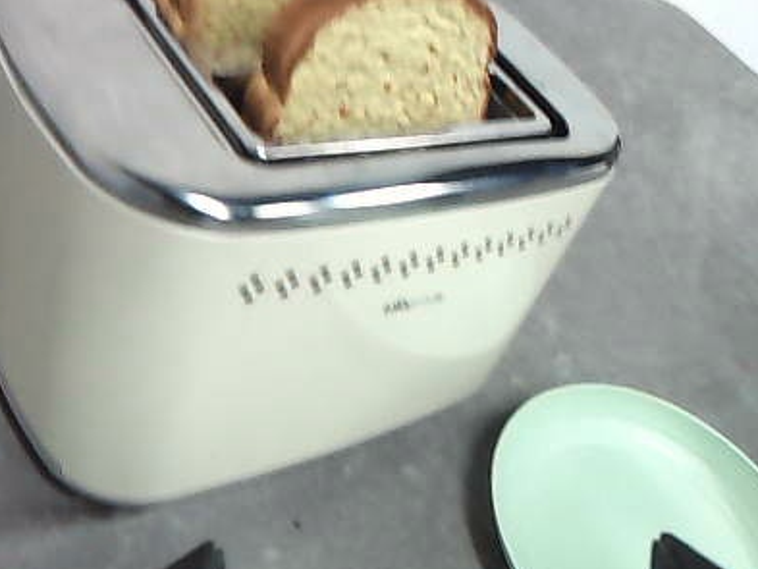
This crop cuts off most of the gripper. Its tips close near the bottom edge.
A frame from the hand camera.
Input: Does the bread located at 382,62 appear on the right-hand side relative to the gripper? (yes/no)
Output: No
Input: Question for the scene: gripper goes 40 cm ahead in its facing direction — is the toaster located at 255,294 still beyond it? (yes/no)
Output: No
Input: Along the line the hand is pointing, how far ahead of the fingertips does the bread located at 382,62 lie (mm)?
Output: 240 mm
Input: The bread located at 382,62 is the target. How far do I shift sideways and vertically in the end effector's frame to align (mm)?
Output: Left by 23 mm / up by 58 mm
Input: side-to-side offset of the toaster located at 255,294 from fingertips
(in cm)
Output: Left by 6.4 cm
